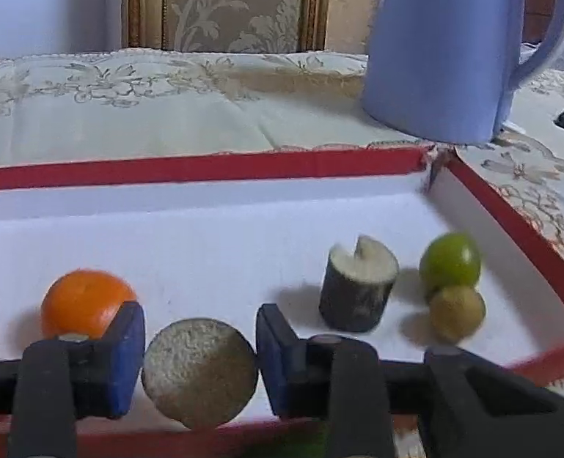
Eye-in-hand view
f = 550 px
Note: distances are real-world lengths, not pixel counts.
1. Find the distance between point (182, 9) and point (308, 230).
approximately 67.7 centimeters
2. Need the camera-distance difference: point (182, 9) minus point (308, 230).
approximately 53.4 centimeters
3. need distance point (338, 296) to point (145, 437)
approximately 11.9 centimeters
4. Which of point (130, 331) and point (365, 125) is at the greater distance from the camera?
point (365, 125)
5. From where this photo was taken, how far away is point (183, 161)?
approximately 32.5 centimeters
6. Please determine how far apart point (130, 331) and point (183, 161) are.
approximately 21.8 centimeters
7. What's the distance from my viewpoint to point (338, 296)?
approximately 25.4 centimeters
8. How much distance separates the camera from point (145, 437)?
approximately 16.3 centimeters
